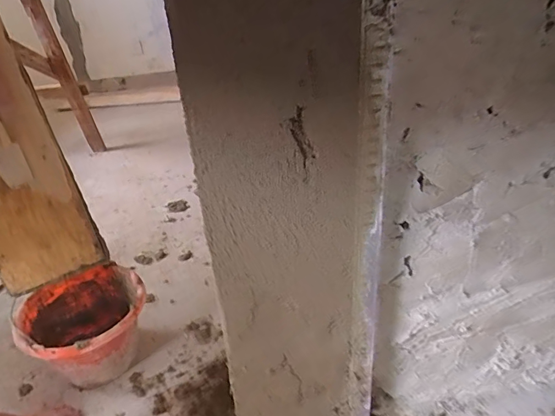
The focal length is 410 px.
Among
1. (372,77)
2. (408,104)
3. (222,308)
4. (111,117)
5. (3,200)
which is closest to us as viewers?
(372,77)

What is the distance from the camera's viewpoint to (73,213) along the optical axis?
0.620 m

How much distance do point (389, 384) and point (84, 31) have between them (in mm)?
2514

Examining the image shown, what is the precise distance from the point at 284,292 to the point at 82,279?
58.3cm

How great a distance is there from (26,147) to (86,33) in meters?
2.179

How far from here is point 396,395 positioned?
0.756m

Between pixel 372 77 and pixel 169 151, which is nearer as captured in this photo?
pixel 372 77

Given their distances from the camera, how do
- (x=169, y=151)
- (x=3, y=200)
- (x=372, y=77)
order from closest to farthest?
1. (x=372, y=77)
2. (x=3, y=200)
3. (x=169, y=151)

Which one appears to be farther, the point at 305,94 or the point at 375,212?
the point at 375,212

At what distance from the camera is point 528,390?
2.706 feet

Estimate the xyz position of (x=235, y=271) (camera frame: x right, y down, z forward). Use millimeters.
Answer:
(-51, 78, 506)

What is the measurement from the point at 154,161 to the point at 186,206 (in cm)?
44.4

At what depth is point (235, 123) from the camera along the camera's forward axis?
413 mm

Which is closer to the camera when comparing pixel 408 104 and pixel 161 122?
pixel 408 104

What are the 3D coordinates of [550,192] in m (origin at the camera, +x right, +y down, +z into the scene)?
(0.366, -0.021, 0.573)

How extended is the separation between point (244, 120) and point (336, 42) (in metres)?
0.114

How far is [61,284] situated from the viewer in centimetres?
88.1

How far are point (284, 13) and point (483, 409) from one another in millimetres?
786

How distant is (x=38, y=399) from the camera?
2.702 feet

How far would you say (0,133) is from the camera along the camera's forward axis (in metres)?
0.534

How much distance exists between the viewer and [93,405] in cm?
79.9

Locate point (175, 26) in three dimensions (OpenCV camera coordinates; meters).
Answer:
(-0.091, -0.162, 0.360)

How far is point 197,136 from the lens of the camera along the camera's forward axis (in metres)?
0.418
